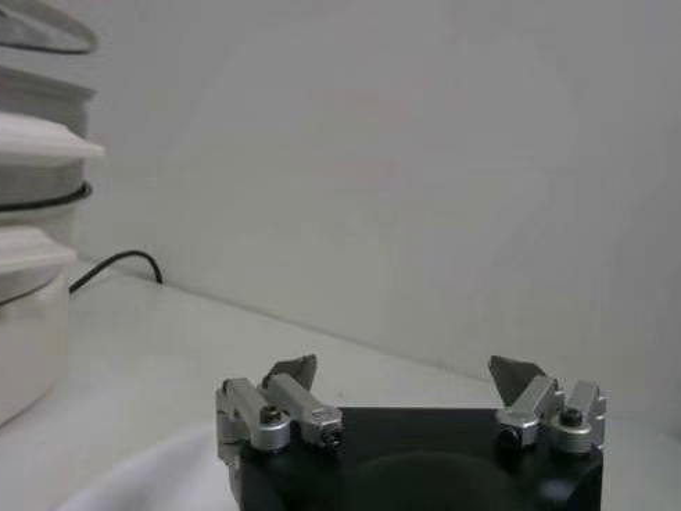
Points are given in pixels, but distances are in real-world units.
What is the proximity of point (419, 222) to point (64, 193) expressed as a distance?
32.5cm

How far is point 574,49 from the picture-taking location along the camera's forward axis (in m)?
0.42

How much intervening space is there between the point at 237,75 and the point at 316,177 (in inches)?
6.04

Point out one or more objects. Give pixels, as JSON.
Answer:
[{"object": "cable", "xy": [111, 261]}]

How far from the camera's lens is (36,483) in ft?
0.91

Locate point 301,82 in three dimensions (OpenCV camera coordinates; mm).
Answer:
(-43, -196, 522)

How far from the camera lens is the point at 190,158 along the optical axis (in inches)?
22.91

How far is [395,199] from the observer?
503 millimetres

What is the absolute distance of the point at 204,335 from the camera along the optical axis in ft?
1.63

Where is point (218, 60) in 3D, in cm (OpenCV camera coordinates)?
(-14.3, -23.1, 55.2)

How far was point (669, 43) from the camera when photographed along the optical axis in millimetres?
389

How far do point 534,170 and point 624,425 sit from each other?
29.0 centimetres

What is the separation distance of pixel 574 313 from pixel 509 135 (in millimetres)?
198

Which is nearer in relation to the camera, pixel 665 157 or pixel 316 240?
pixel 665 157

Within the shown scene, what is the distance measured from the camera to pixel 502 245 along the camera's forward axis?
1.546 feet

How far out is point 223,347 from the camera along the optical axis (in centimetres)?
47.7

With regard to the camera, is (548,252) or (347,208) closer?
(548,252)

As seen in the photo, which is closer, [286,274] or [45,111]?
[45,111]
